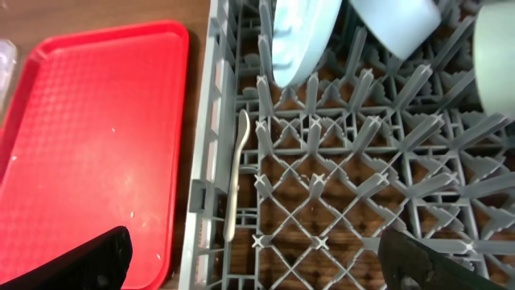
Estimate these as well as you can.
[INFO] lateral correction for the white spoon: Left
[INFO] fingers to the white spoon forward along the gripper's pointing direction: 0.191m
